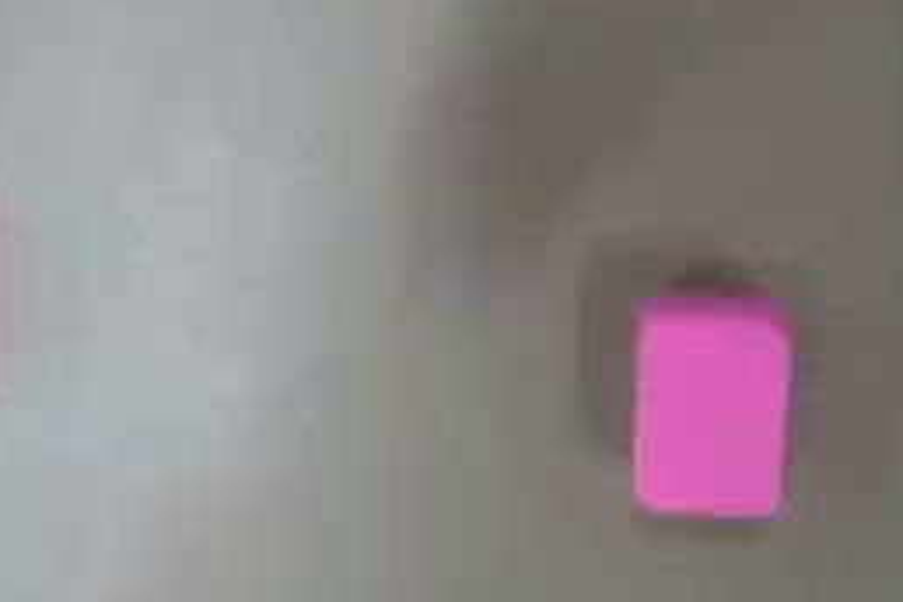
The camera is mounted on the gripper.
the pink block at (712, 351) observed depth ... 206 mm
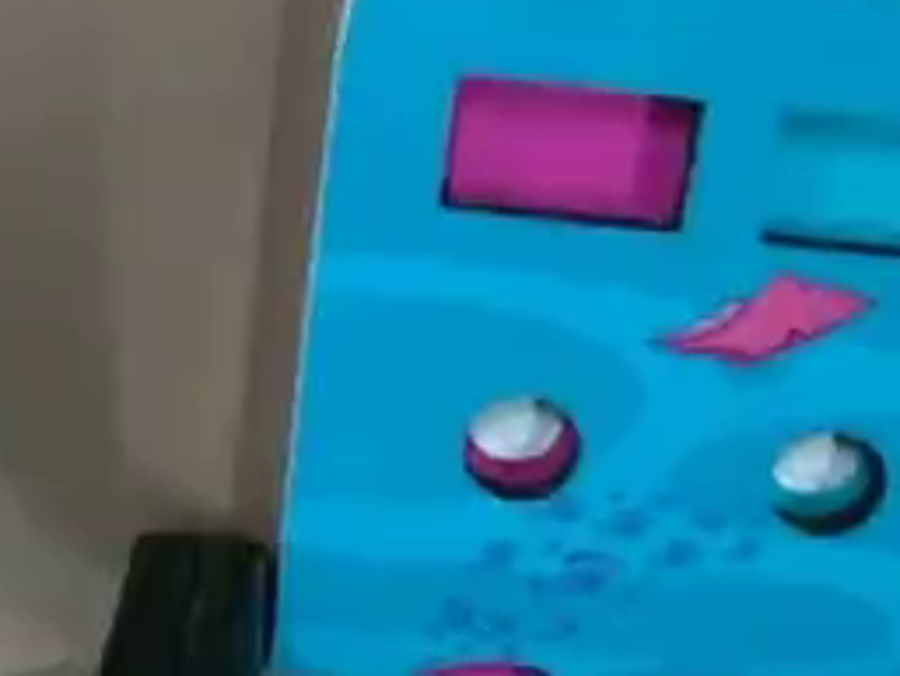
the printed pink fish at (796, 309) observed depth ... 137 mm
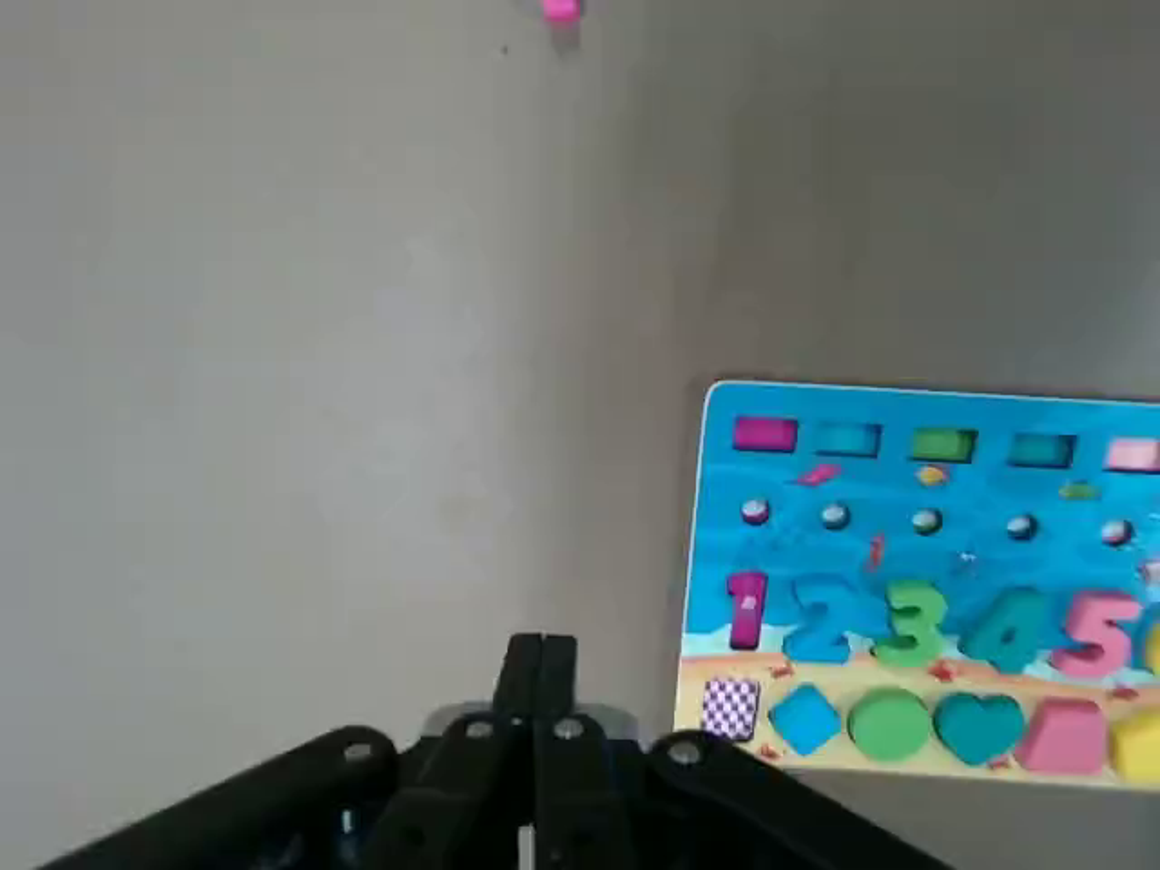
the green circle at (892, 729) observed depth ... 310 mm
